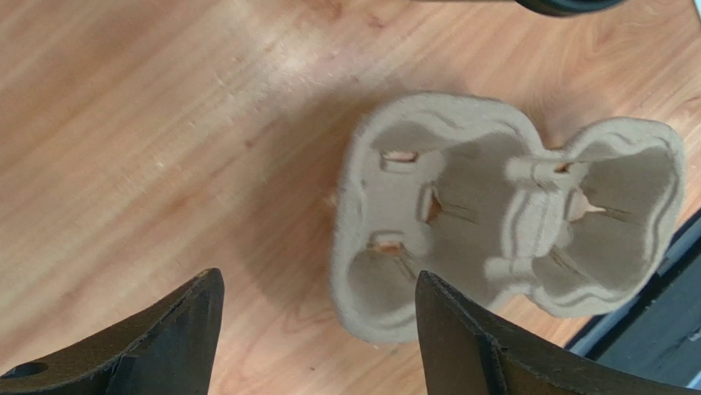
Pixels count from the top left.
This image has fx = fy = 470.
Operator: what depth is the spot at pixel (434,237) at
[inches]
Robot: 9.9
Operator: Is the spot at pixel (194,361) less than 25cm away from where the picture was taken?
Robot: yep
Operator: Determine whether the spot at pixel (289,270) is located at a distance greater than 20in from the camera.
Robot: nope
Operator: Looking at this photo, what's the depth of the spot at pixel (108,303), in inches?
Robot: 7.3
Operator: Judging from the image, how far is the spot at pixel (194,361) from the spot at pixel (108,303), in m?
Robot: 0.096
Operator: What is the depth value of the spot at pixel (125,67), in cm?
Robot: 17.0
